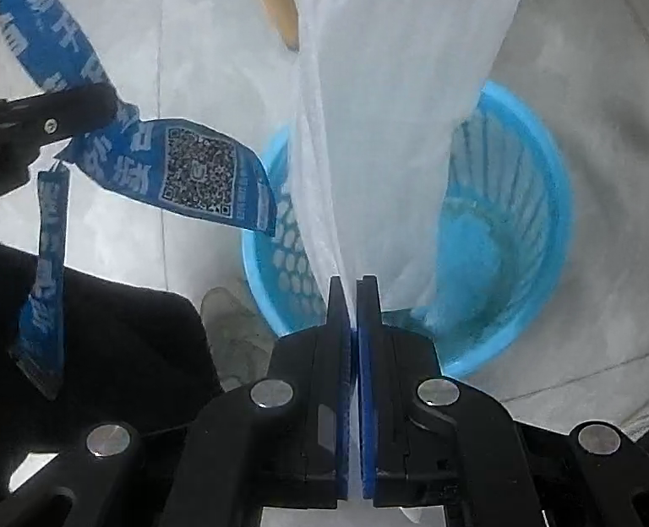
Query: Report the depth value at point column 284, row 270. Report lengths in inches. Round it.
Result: About 18 inches.
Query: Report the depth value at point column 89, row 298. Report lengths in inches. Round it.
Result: About 17 inches.
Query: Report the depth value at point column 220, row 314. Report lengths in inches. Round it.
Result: About 25 inches.
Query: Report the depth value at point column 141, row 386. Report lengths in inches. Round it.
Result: About 17 inches.
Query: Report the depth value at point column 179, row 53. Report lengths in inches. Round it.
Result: About 33 inches.
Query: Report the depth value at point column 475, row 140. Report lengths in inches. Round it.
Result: About 18 inches.
